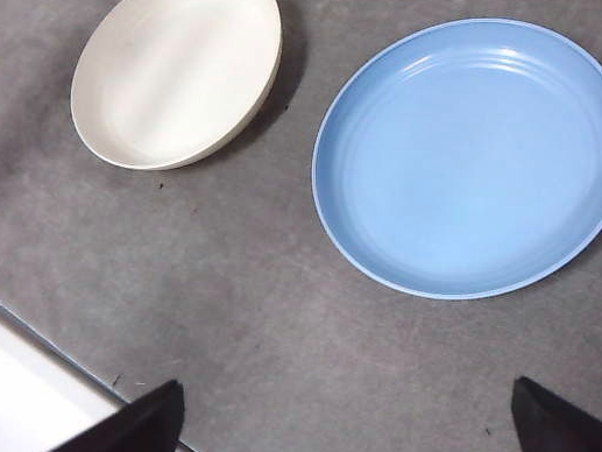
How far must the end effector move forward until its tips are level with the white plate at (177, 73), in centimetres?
38.4 centimetres.
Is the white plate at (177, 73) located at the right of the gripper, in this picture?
Nope.
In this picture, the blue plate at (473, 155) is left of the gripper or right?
Right.
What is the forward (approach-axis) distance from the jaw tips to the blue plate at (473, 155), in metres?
0.256 metres.
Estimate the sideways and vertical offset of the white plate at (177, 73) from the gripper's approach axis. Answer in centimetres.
Left by 14.8 centimetres, up by 6.5 centimetres.
